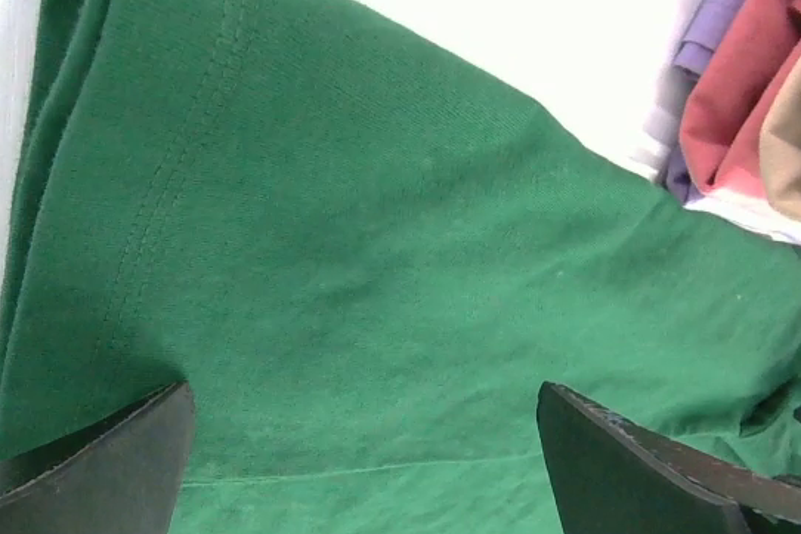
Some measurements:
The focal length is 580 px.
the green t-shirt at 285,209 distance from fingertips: 5.0 cm
